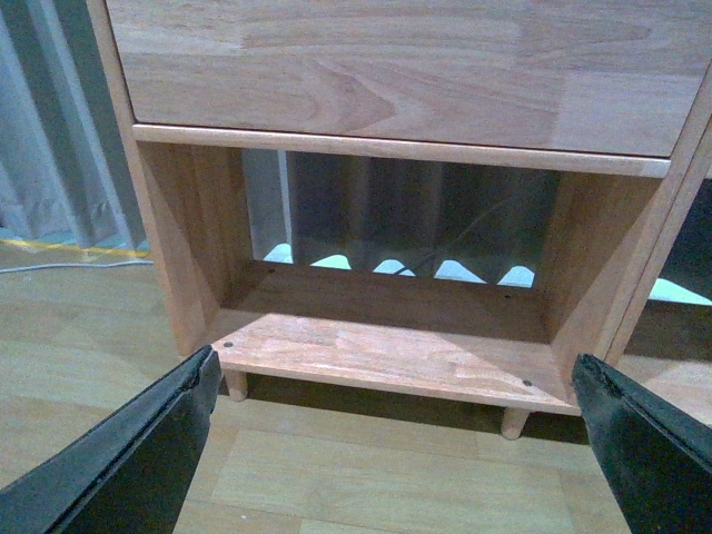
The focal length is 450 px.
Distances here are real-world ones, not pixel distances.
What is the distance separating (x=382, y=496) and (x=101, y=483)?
63.4cm

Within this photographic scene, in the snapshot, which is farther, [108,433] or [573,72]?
[573,72]

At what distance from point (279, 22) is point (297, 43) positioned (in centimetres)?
2.3

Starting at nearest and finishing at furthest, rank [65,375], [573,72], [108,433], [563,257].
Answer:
[108,433] < [573,72] < [563,257] < [65,375]

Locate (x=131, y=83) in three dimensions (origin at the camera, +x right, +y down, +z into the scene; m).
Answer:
(-0.233, -0.198, 0.459)

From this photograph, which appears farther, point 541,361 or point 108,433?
point 541,361

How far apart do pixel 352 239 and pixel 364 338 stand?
277mm

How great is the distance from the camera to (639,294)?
49.4 centimetres

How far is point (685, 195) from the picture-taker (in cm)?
42.7

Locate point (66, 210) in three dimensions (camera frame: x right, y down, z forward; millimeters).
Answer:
(-690, -149, 1050)

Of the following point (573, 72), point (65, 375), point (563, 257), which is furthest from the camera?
point (65, 375)

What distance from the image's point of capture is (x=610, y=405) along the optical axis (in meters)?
0.088

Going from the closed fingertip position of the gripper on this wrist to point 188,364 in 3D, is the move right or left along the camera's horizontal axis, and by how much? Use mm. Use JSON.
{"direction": "left", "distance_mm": 43}

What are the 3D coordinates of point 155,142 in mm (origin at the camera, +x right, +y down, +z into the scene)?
(-232, -151, 512)

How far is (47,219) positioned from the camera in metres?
1.127

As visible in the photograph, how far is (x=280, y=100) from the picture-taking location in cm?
44.0

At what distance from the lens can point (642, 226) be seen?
451mm

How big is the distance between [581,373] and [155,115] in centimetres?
49.6

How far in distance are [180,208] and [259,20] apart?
0.272m

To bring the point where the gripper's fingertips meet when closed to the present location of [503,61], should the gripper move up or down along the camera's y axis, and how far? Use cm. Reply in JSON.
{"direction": "up", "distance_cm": 20.9}

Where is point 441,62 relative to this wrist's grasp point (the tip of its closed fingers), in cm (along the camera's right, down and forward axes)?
(6.8, -21.2, 29.8)

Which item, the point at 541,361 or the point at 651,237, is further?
the point at 541,361

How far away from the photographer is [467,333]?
0.723 m

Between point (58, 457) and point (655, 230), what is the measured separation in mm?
527

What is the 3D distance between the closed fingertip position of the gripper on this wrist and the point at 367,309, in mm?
674

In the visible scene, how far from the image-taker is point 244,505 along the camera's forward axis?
610 millimetres

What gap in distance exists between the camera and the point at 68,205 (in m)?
1.038
